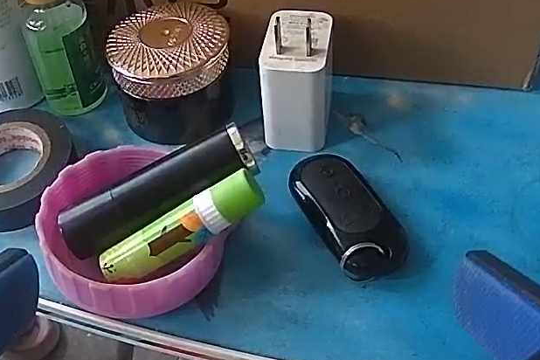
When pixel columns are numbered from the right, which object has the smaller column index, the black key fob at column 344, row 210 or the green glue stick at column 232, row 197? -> the black key fob
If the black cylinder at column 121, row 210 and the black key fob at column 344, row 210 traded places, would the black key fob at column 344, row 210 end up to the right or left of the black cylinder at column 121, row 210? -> left
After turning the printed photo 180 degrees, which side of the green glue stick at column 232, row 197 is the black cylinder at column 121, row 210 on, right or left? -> right
